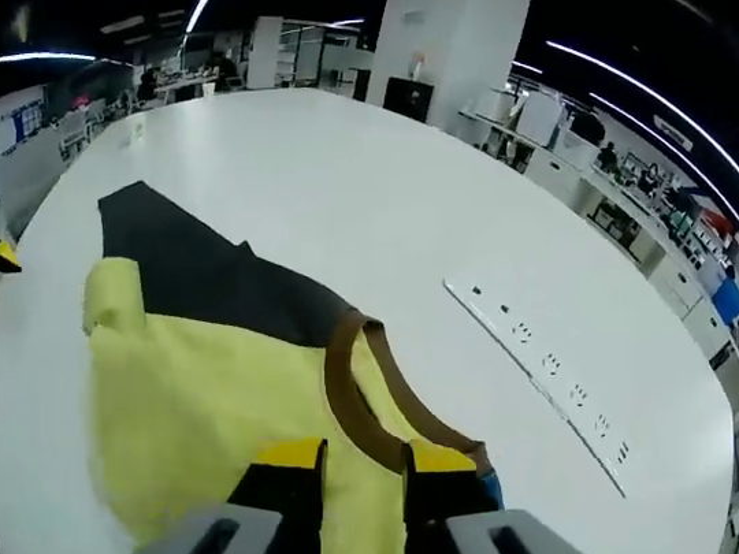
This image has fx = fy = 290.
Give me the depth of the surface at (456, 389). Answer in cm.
19.2 cm
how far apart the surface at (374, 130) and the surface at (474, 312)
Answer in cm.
62.2 cm
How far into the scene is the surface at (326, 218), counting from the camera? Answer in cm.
32.7 cm
